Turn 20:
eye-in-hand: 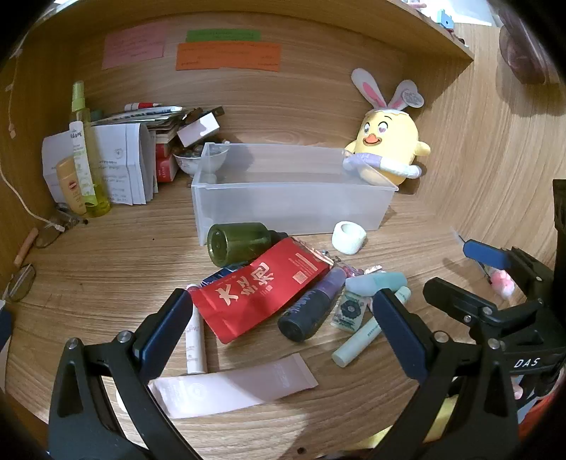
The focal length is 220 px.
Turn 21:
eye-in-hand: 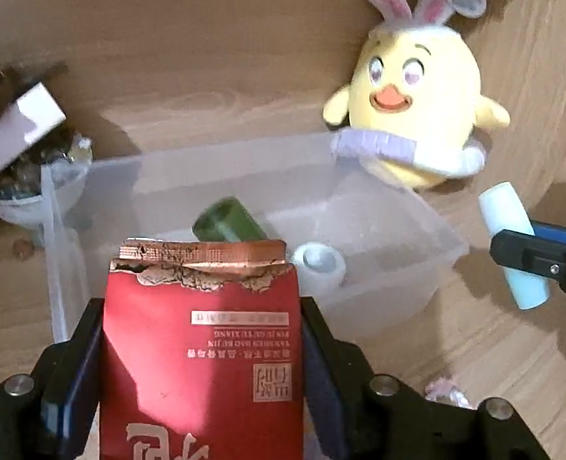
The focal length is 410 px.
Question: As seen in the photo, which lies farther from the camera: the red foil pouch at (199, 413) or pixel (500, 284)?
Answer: Pixel (500, 284).

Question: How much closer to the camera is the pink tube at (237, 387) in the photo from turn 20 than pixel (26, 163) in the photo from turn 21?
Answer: 14.2 centimetres.

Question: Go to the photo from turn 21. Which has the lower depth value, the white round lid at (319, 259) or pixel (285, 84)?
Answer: The white round lid at (319, 259).

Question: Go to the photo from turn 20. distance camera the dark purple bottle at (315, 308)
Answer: 16.5 centimetres.

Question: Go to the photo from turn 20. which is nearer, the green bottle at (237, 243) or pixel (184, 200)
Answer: The green bottle at (237, 243).

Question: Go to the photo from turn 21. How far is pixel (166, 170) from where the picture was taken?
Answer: 28.8 centimetres.

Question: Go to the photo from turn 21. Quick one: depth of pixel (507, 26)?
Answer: 35.5 centimetres.

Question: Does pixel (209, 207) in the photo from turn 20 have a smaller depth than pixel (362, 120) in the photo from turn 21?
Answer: Yes.

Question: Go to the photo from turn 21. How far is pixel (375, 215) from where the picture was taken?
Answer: 34.2 centimetres.

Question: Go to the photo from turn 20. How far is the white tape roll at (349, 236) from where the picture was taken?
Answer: 24.5 centimetres.

